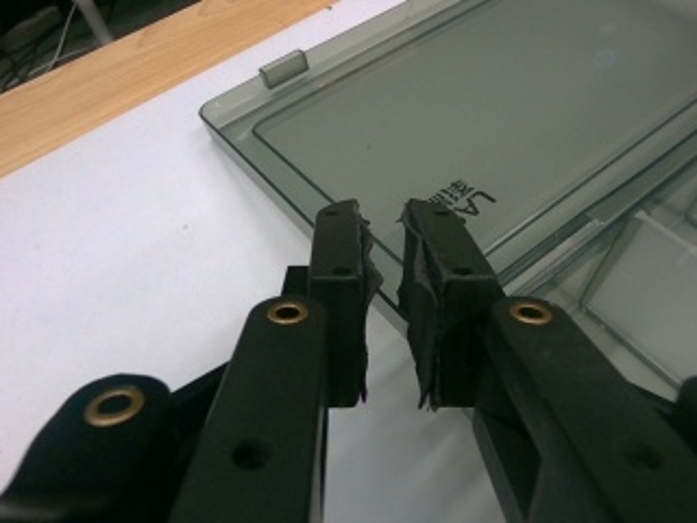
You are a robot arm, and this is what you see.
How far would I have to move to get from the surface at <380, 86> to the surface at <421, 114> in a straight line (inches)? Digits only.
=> 1.0
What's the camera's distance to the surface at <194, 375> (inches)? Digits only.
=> 5.3
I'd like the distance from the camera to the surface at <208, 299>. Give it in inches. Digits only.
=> 5.8
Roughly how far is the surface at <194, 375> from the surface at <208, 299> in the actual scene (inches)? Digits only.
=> 1.0
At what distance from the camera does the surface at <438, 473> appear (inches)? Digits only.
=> 4.5
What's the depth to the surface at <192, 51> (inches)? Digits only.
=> 10.3
